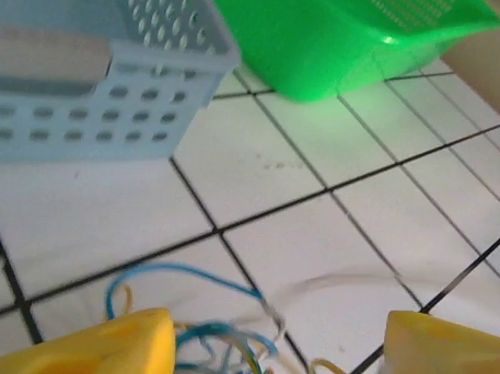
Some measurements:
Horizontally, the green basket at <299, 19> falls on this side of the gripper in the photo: right
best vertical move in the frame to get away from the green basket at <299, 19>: down
